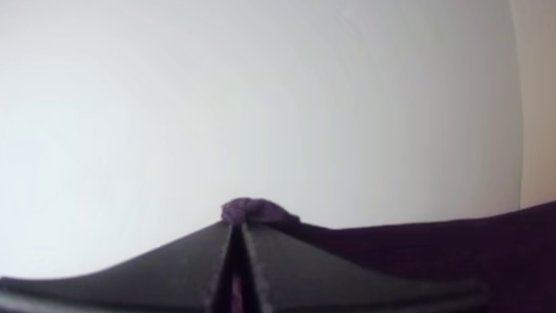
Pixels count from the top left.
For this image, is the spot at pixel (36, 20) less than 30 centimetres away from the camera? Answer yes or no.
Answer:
no
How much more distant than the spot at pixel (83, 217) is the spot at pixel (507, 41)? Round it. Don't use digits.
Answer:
thirty-two centimetres
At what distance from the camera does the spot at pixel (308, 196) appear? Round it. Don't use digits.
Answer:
eighty-six centimetres
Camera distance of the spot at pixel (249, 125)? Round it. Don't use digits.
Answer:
eighty-one centimetres
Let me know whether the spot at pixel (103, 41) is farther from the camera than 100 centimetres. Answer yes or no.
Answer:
no
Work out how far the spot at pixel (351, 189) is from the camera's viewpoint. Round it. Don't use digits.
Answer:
eighty-nine centimetres
